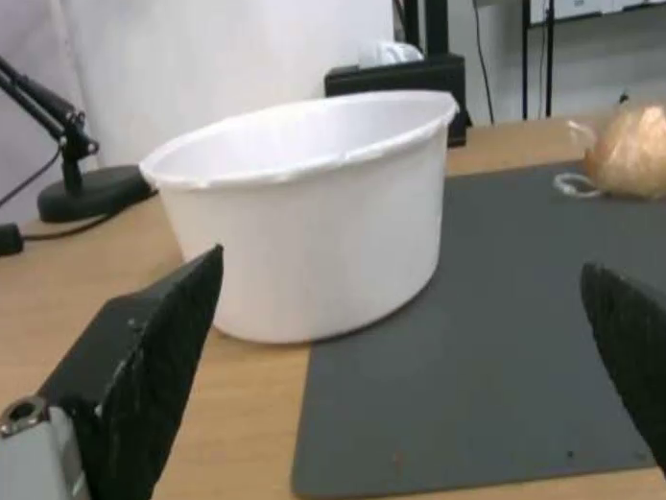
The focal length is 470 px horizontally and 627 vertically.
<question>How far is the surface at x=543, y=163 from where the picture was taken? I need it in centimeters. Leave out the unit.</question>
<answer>54.2</answer>
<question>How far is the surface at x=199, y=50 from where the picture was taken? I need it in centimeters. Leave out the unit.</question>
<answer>80.3</answer>
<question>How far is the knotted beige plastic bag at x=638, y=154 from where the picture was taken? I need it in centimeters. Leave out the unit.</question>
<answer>40.2</answer>
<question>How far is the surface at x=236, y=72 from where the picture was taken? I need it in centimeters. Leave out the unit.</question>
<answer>80.8</answer>
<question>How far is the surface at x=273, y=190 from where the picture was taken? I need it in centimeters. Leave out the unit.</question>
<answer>25.2</answer>
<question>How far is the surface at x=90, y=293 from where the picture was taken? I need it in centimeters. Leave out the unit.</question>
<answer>43.1</answer>
